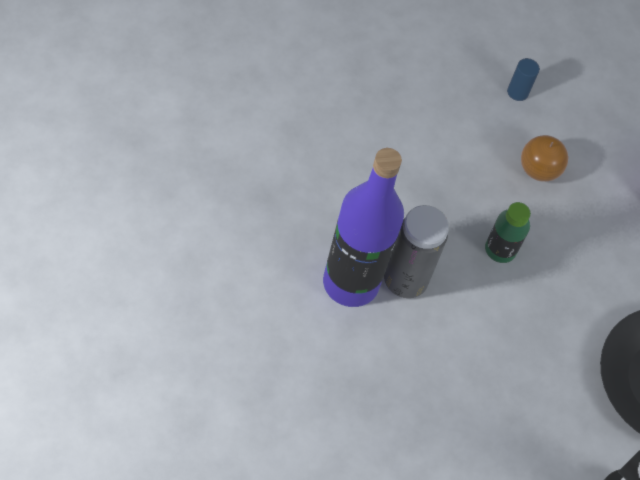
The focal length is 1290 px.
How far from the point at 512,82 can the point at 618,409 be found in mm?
506

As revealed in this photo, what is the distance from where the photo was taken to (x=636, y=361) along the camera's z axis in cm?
169.5

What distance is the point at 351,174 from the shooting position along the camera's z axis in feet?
5.868

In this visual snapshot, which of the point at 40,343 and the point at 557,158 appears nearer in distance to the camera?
the point at 40,343

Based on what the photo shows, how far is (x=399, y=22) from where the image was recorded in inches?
75.96

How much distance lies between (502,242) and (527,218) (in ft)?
0.178

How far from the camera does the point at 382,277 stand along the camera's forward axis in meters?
1.654

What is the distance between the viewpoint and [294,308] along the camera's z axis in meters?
1.678

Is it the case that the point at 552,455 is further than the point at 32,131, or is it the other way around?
the point at 32,131

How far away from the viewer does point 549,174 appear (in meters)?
1.781

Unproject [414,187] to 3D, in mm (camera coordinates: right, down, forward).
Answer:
(131, -73, 1790)

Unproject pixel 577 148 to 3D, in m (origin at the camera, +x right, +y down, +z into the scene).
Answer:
(0.370, -0.131, 1.855)

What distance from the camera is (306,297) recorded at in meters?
1.688

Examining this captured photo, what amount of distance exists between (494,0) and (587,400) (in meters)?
0.655

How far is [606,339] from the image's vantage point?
5.531 ft

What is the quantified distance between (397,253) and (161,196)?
0.338m

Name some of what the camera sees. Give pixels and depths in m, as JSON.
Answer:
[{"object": "jar", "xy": [416, 251], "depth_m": 1.590}, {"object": "bottle", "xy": [365, 234], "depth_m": 1.525}]

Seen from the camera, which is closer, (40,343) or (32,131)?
(40,343)
